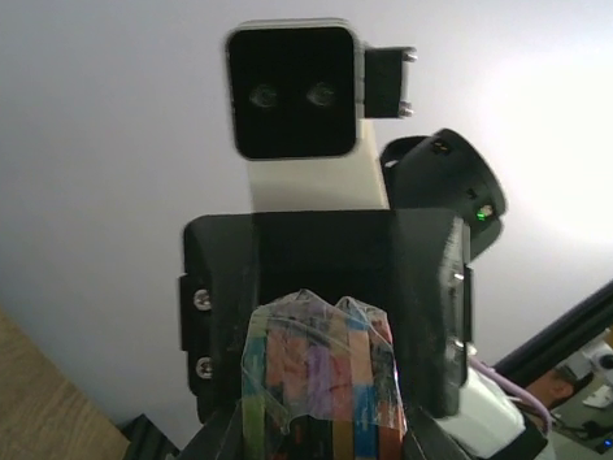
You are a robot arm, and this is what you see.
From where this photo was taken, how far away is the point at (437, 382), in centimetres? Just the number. 9.7
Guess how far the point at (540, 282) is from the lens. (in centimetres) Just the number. 73.8
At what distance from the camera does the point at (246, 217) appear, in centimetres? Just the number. 16.3
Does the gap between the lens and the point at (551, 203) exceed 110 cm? nope
